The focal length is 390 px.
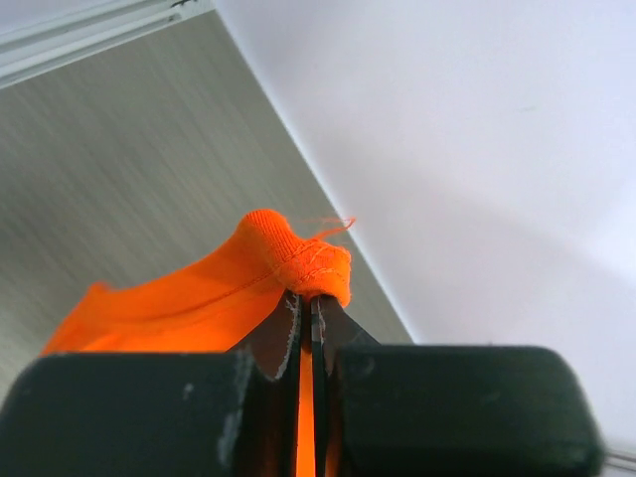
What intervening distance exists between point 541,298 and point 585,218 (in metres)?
0.186

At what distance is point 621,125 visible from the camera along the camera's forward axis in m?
0.463

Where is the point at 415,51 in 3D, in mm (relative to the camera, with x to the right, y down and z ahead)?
(133, -260, 531)

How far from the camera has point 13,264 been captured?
40.8 centimetres

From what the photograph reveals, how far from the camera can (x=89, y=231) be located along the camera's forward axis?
1.518 feet

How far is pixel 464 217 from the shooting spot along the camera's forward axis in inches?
25.91

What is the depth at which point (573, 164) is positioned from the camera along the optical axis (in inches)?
20.41

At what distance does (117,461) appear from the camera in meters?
0.029

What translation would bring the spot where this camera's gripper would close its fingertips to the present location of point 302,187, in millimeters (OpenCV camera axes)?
(-27, -117, 572)

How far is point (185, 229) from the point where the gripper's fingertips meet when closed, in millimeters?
441

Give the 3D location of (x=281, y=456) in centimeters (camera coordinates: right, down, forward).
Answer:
(-0.6, 3.6, 6.4)

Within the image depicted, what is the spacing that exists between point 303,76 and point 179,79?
0.651 ft

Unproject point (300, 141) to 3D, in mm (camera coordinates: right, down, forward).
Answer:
(-34, -186, 733)

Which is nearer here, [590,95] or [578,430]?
[578,430]

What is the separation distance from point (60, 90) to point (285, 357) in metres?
0.529

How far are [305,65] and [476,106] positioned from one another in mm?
276

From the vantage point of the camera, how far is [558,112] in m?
0.489

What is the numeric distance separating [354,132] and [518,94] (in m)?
0.257

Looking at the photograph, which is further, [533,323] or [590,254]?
[533,323]

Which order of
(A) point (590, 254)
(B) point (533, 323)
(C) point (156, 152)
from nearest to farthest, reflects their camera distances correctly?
1. (C) point (156, 152)
2. (A) point (590, 254)
3. (B) point (533, 323)

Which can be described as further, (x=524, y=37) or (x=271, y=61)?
(x=271, y=61)

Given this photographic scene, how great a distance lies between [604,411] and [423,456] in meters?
0.996

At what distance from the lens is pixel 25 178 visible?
42.4cm

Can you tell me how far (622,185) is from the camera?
1.653ft

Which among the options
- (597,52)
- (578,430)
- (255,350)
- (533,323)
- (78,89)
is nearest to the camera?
(578,430)

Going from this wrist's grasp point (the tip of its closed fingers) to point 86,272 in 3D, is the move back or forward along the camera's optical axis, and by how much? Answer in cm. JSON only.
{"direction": "forward", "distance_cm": 30.5}

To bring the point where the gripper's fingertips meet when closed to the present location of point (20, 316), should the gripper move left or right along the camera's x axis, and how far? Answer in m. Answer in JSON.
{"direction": "left", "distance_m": 0.311}
